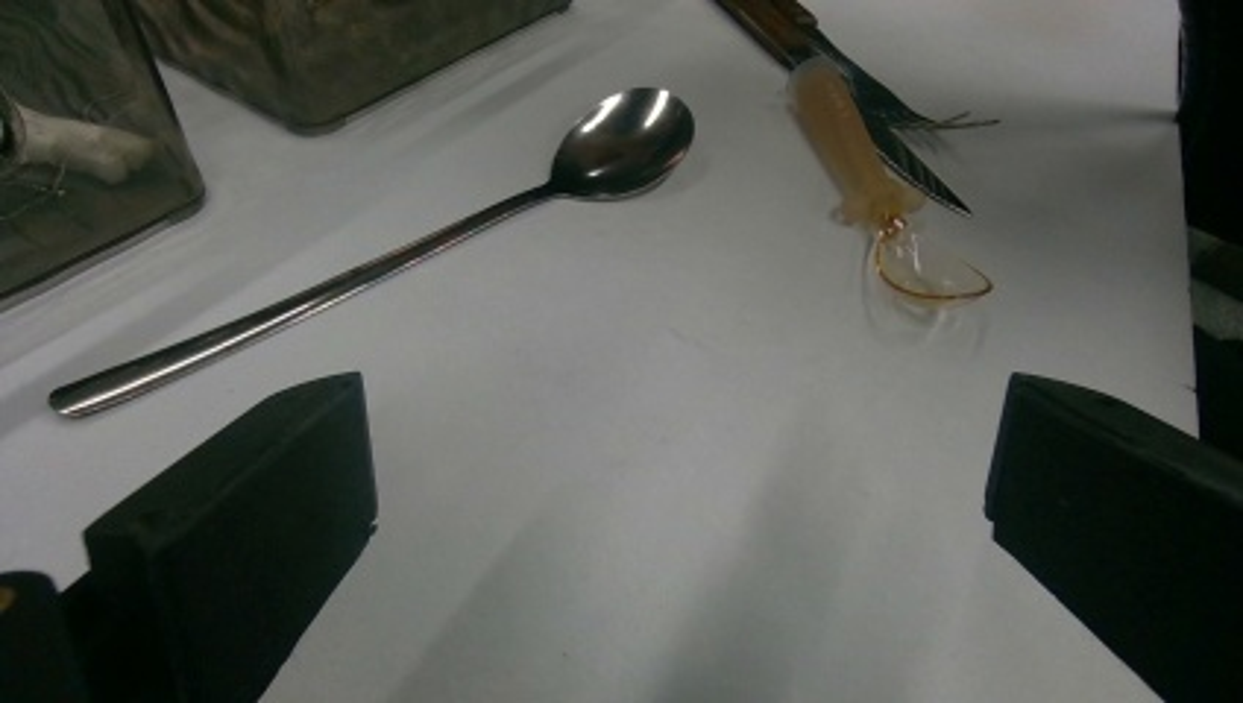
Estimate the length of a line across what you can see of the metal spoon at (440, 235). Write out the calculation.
True size ≈ 17.9 cm
Opposite edges: (82, 415), (690, 111)
Apparent size = √((690 − 82)² + (415 − 111)²) = 680 px
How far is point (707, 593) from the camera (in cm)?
12.9
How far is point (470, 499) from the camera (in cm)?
13.4
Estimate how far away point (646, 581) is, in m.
0.13
